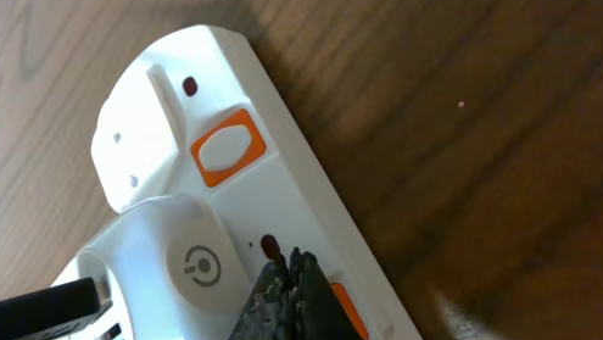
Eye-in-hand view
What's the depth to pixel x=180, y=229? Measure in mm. It's about 89 mm away.
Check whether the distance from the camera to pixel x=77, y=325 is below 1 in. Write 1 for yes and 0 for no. 0
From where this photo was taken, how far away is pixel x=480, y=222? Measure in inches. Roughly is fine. Roughly 4 in from the viewpoint.
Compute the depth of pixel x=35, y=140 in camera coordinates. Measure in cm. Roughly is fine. Looks like 25 cm.
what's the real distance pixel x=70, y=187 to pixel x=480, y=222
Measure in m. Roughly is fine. My estimate is 0.22 m.
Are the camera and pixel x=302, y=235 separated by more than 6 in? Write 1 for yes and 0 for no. 0
